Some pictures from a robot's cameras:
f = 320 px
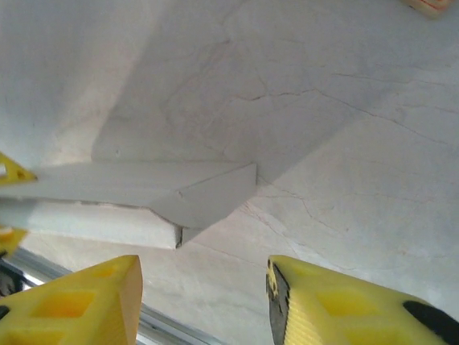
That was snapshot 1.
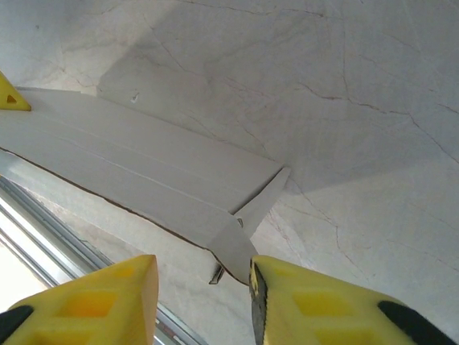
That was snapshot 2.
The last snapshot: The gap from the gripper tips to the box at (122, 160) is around 0.075 metres.
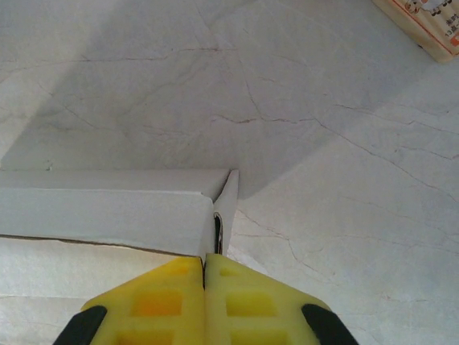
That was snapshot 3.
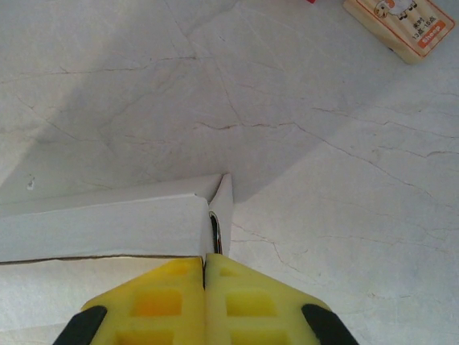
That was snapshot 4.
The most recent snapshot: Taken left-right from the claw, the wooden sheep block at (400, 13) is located 0.121 metres to the right.
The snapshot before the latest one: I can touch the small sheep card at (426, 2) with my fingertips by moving 0.132 metres to the right, 0.070 metres up and 0.136 metres forward.
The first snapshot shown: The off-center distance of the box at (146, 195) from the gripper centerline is 0.029 metres to the left.
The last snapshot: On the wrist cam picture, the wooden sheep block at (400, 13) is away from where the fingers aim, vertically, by 0.064 metres up.
